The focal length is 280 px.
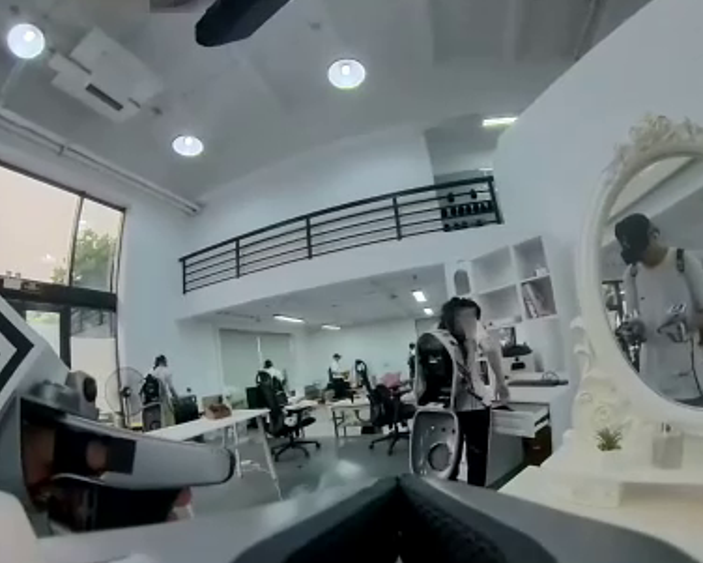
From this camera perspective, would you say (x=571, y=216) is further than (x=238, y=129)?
No

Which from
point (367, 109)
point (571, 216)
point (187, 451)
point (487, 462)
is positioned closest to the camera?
point (187, 451)

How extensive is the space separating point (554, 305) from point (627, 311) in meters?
1.505

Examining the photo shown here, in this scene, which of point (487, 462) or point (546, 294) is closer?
point (487, 462)

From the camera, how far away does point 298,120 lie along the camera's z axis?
4649 mm

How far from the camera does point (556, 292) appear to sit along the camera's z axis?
1725mm

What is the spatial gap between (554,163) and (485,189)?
100.12 inches

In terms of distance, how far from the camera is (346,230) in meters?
4.753

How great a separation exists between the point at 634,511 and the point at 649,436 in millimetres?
166

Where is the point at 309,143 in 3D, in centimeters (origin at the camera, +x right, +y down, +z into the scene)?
(-79.2, -250.9, 504.2)

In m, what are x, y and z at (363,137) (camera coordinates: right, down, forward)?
(0.167, -2.621, 4.998)

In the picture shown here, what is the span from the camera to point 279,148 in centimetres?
510.2

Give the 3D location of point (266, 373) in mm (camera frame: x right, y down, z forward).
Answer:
(-1117, 1141, 3463)

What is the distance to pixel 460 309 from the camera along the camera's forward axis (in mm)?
1617

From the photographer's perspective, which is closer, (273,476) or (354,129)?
(273,476)

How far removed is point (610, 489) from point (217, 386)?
6720 mm

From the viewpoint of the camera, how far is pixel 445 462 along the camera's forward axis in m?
1.279

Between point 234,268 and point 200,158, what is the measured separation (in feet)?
7.135

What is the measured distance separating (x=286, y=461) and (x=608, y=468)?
3.606 m

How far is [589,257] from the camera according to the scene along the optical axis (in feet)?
1.777

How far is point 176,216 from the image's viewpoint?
18.993 feet

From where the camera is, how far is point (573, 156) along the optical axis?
157.0 centimetres

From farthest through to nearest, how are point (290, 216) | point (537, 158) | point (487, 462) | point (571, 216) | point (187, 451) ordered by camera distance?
point (290, 216) > point (537, 158) > point (571, 216) > point (487, 462) > point (187, 451)
